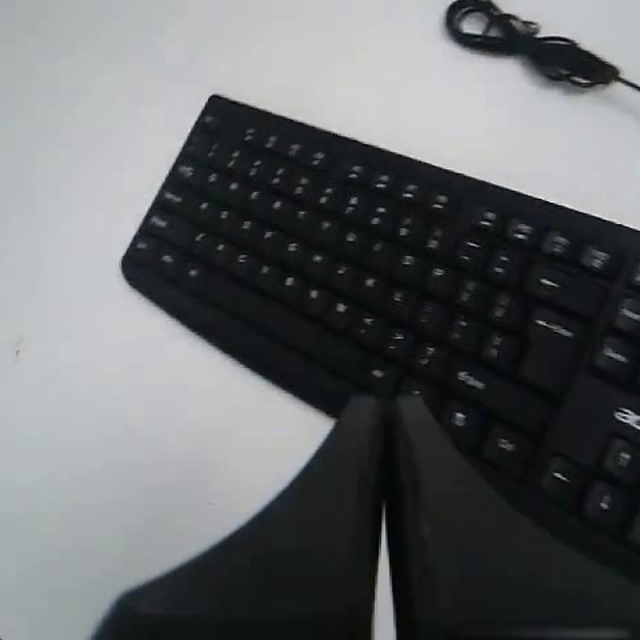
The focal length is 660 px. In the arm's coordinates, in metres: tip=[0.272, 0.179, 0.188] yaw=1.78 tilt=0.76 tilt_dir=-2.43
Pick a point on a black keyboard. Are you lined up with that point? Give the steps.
Black keyboard: at (611, 367)
Spot straight below the gripper: (549, 488)
Gap right in the picture ≈ 0.030 m
Gap up in the picture ≈ 0.051 m
Picture right, in the arm's axes = (cos(yaw), sin(yaw)) = (cos(1.78), sin(1.78)) = (-0.208, 0.978)
Picture up, in the arm's axes = (-sin(yaw), cos(yaw)) = (-0.978, -0.208)
Move = gap right × picture right + gap up × picture up = 0.030 × (-0.208, 0.978) + 0.051 × (-0.978, -0.208) = (-0.056, 0.019) m
Goal = tip + move = (0.272, 0.179) + (-0.056, 0.019) = (0.216, 0.198) m
Distance to move = √((-0.056)² + 0.019²) = 0.059 m
Lined up (within 0.02 m)? 0.059 ≥ 0.02, so no
